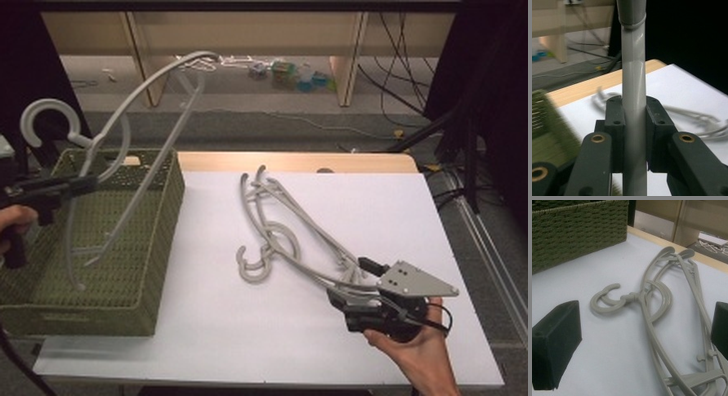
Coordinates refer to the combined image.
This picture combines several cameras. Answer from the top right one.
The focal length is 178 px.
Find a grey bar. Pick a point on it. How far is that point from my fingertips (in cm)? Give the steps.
Where the fingertips would meet: pixel (633, 108), depth ~ 11.2 cm
Grey bar: pixel (633, 101), depth ~ 9.2 cm
Forward = object depth - fingertip depth = 9.2 - 11.2 = -2.0 cm
Right of the fingertips ~ -0.2 cm
Down from the fingertips ~ -0.5 cm
Total distance = sqrt(forward**2 + right**2 + down**2) = sqrt((-2.0)**2 + (-0.2)**2 + (-0.5)**2) = 2.1 cm
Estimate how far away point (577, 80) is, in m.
1.69
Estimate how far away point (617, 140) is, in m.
0.08
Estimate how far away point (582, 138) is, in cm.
43.7
